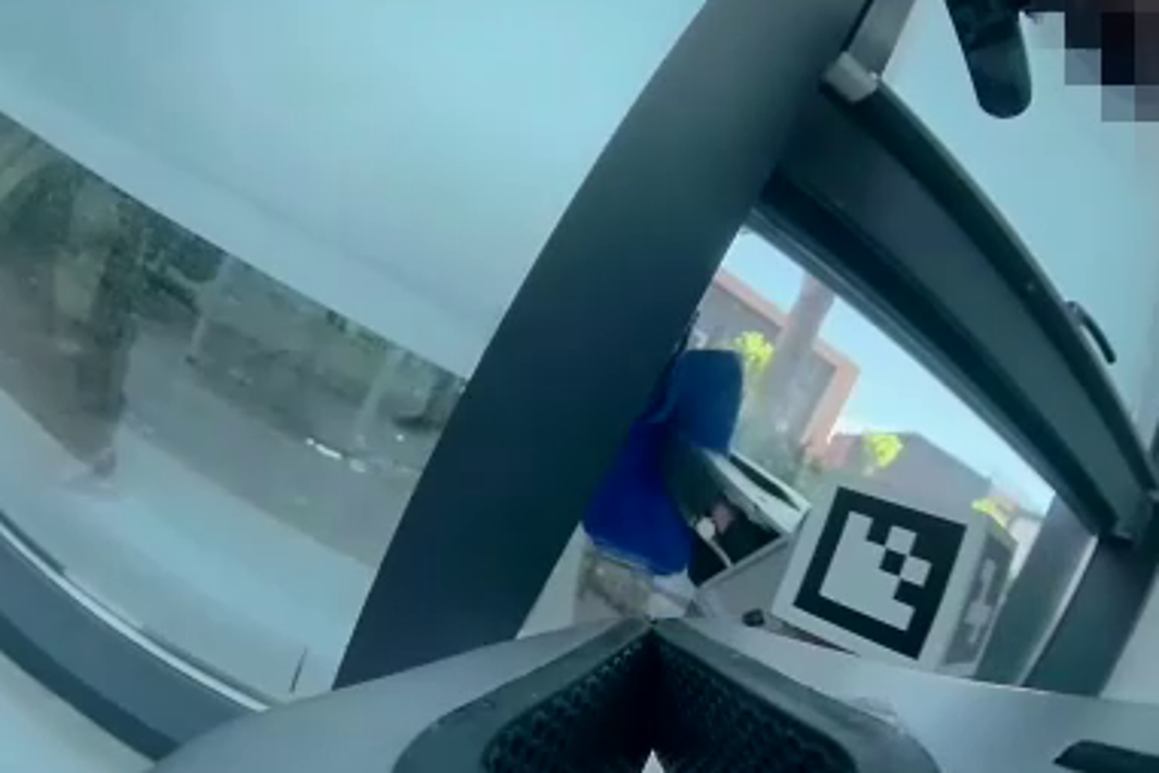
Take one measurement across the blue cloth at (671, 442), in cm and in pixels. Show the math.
Actual size ≈ 13.6 cm
Opposite edges: (630, 558), (704, 351)
Size in pixels = √((704 − 630)² + (558 − 351)²) = 220 px
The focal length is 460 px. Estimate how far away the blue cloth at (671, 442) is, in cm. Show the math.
Depth = focal length × actual size / size in pixels = 460 × 13.6 / 220 = 28.4 cm
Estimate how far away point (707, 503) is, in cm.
23.7
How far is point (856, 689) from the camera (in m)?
0.071
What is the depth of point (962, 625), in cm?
13.5
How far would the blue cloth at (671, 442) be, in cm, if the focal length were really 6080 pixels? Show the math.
Depth = focal length × actual size / size in pixels = 6080 × 13.6 / 220 = 375.9 cm
